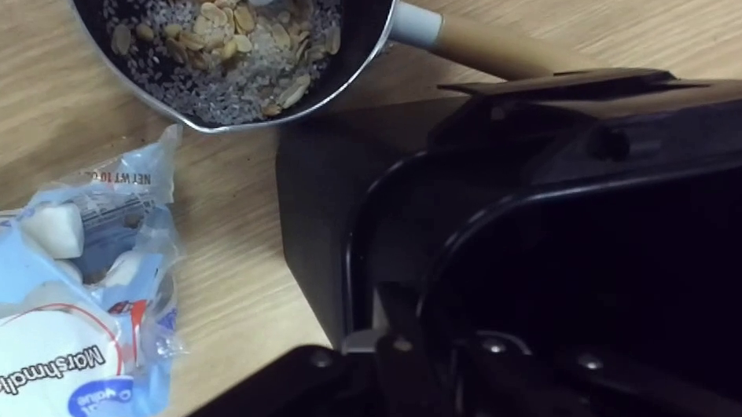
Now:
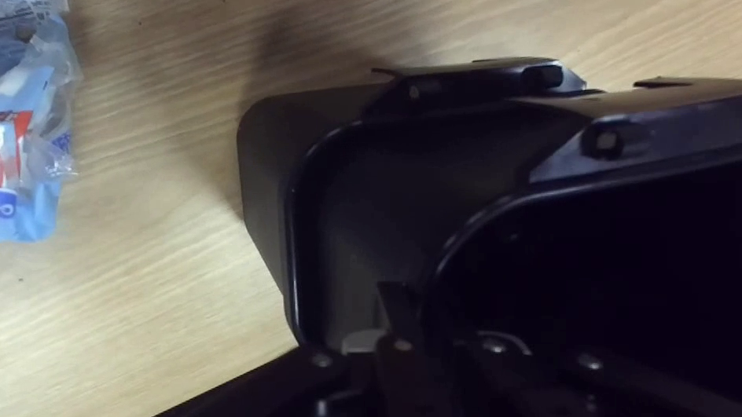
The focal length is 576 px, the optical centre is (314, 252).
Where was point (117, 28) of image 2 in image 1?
[214, 203]
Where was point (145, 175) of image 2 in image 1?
[246, 334]
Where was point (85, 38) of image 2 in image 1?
[186, 216]
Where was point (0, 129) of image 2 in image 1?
[118, 320]
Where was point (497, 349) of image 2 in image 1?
on the gripper
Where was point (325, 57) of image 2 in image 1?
hidden
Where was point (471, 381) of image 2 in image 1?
on the gripper
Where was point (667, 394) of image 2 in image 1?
on the gripper
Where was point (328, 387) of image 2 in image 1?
on the gripper
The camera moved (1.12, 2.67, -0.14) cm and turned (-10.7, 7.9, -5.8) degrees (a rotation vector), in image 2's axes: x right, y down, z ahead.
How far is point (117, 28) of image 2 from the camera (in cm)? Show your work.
Match in image 1: (214, 203)
Lens distortion: small
Corrected for the turn = (214, 203) rotated by (10.7, -7.9, 5.8) degrees = (136, 73)
Disparity in y = 73 - 28 = 45 px
Pixels from centre = 73 - 252 = -179 px
Depth = (focal length × move down - pixels from centre × move ahead) / disparity = (576 × 2.67 - (-179) × (-0.14)) / 45 = (1537.92 - 25.06) / 45 = 1512.86 / 45 = 33.6 cm
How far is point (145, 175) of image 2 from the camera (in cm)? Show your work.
Match in image 1: (246, 334)
Lens distortion: small
Corrected for the turn = (246, 334) rotated by (10.7, -7.9, 5.8) degrees = (162, 215)
Disparity in y = 215 - 175 = 40 px
Pixels from centre = 215 - 252 = -37 px
Depth = (focal length × move down - pixels from centre × move ahead) / disparity = (576 × 2.67 - (-37) × (-0.14)) / 40 = (1537.92 - 5.18) / 40 = 1532.74 / 40 = 38.3 cm
